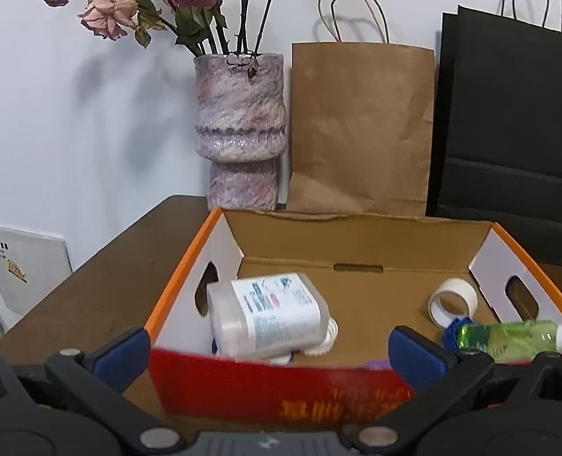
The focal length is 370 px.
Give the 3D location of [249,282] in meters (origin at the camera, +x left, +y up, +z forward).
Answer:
(0.025, -0.044, 0.295)

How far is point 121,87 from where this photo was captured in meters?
0.622

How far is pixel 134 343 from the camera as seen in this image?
4.65 inches

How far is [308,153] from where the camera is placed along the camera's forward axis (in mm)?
545

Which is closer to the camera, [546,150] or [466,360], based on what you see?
[466,360]

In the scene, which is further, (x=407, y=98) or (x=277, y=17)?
(x=277, y=17)

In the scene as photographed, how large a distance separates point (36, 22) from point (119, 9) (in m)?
0.453

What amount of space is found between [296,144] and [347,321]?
298 mm

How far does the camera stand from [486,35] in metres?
0.371

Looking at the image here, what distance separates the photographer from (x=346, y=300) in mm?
379

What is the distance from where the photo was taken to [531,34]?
0.351 m

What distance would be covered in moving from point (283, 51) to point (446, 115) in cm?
26.5

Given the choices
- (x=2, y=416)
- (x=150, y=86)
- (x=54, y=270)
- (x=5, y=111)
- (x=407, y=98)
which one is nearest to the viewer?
(x=2, y=416)

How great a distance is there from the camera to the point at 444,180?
0.453 m

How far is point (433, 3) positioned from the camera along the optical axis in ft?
1.481

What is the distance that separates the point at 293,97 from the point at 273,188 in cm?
14.1

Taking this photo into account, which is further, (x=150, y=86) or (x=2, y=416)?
(x=150, y=86)

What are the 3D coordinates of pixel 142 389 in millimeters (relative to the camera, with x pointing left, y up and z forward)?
(109, -127, 261)

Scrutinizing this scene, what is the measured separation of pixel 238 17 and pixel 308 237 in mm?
371

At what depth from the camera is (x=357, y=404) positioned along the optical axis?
0.218m

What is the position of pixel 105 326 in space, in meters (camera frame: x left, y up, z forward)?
(0.170, -0.095, 0.325)

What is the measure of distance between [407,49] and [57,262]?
91.2 cm

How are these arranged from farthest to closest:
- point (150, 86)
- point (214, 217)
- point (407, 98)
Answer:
1. point (150, 86)
2. point (407, 98)
3. point (214, 217)
